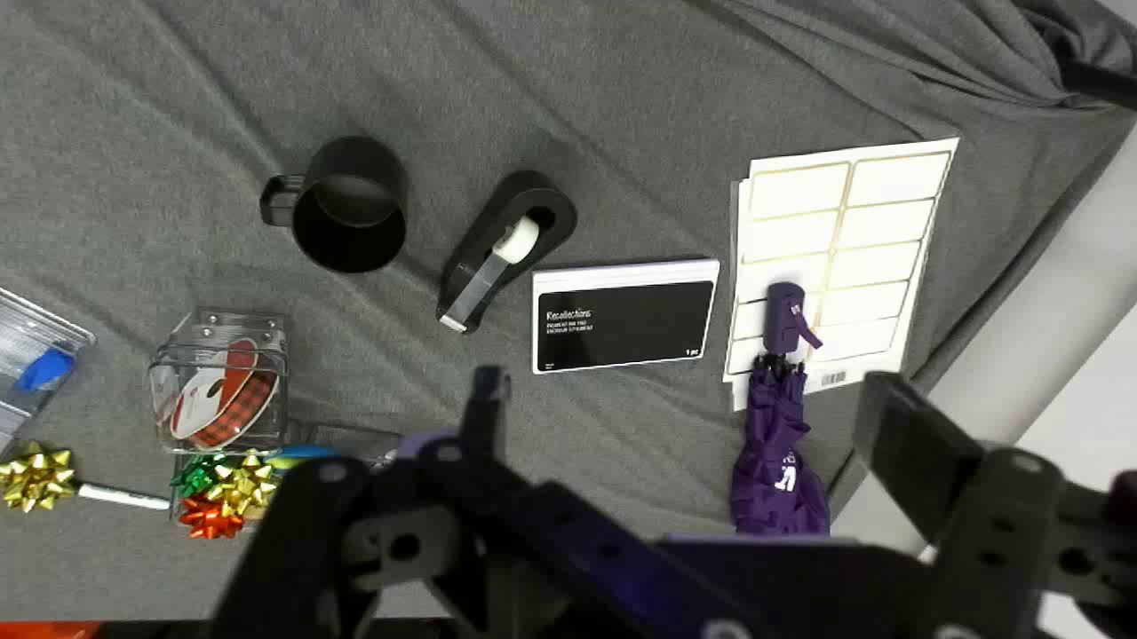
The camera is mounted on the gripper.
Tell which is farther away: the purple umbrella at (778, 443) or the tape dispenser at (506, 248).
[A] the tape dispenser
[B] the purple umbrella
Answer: [B] the purple umbrella
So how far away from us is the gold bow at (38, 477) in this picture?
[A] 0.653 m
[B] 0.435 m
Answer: [A] 0.653 m
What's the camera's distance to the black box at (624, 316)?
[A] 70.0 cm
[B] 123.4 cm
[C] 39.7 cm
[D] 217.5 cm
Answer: [A] 70.0 cm
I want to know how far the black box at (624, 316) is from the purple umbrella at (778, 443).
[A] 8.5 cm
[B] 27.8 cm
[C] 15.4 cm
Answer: [B] 27.8 cm
